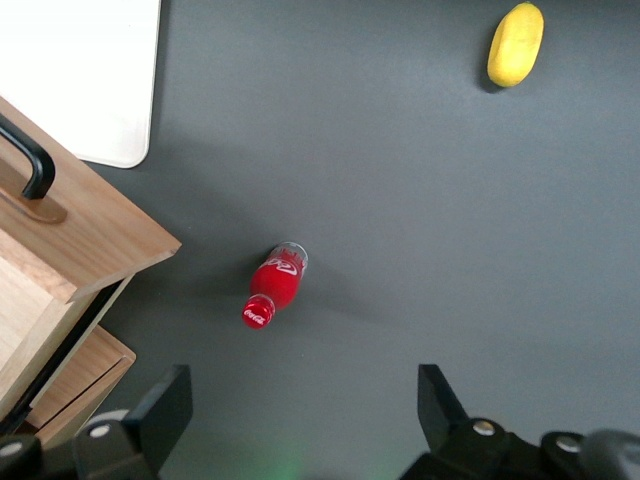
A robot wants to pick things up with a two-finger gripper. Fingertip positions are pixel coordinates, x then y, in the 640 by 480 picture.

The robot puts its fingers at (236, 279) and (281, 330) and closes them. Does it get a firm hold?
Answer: Yes

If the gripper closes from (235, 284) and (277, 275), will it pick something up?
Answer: No

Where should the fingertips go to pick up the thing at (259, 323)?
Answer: [[240, 291], [284, 314]]

